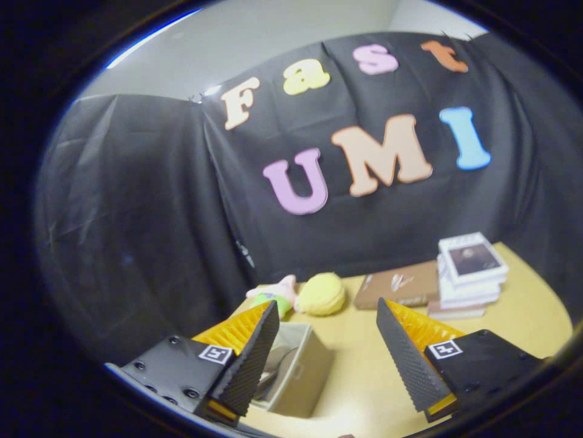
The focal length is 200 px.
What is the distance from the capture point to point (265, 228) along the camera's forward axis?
1113 millimetres

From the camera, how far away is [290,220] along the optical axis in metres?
1.053

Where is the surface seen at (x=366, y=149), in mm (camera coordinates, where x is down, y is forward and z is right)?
(-353, 776, 312)

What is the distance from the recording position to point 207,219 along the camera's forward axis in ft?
3.297

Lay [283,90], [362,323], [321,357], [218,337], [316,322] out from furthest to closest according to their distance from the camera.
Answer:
1. [283,90]
2. [316,322]
3. [362,323]
4. [321,357]
5. [218,337]

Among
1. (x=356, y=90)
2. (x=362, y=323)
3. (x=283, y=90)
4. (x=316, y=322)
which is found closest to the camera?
(x=362, y=323)

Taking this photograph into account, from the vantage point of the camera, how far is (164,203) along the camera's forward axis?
0.793m

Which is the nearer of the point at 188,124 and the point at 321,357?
the point at 321,357

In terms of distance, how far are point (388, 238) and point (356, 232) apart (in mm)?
158

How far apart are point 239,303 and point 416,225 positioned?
3.343 ft

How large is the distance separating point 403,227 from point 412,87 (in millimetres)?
767

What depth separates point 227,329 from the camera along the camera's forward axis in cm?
9.7

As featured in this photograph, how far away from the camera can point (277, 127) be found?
93.9 centimetres

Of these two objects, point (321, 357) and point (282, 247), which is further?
point (282, 247)

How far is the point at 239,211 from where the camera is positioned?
1.119m

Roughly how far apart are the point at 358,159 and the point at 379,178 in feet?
0.434

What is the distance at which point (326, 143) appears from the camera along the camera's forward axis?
0.850 metres

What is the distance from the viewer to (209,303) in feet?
2.756

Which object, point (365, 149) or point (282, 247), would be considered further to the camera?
point (282, 247)

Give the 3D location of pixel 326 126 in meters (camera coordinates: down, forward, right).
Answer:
(-0.495, 0.825, 0.141)

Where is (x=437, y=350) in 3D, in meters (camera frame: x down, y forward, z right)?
(0.066, 0.050, 0.059)

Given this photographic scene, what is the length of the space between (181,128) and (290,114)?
658mm

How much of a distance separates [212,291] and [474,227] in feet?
4.241
